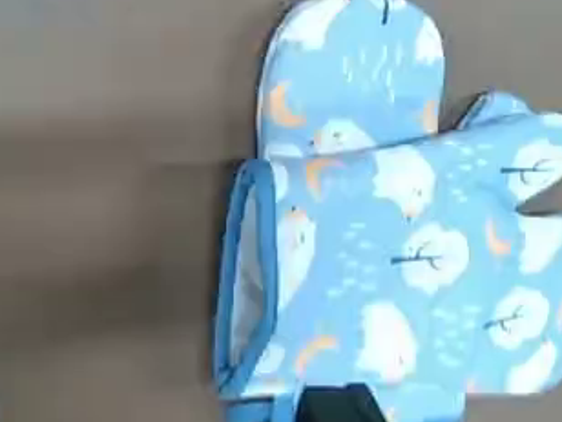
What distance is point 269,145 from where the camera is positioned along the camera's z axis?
362 mm

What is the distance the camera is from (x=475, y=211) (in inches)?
15.74

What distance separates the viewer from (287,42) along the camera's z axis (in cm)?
35.0

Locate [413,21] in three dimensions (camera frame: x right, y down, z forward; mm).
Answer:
(69, -100, 378)

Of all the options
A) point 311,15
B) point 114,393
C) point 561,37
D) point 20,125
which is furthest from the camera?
point 561,37

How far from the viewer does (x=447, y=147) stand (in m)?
0.384

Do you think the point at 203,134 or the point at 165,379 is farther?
the point at 165,379

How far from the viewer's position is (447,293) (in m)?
0.399

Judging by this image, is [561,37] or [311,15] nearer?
[311,15]

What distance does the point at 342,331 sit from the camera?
368mm

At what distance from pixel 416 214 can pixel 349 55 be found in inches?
3.52

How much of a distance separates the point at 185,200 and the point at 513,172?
7.11 inches

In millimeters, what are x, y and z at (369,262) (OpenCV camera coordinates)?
(44, 26, 368)

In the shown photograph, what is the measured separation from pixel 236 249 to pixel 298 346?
0.187ft

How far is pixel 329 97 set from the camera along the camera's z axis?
14.38 inches

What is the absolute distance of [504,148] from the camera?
1.303 feet

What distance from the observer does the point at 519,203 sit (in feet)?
1.382

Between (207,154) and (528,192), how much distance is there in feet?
0.606

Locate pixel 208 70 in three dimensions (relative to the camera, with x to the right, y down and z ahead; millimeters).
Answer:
(-37, -72, 358)

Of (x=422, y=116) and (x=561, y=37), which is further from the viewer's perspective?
(x=561, y=37)

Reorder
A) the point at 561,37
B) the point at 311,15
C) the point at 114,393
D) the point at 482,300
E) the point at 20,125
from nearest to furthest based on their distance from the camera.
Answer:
the point at 20,125 → the point at 311,15 → the point at 114,393 → the point at 482,300 → the point at 561,37

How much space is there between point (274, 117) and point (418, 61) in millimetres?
89

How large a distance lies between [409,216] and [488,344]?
0.103 meters
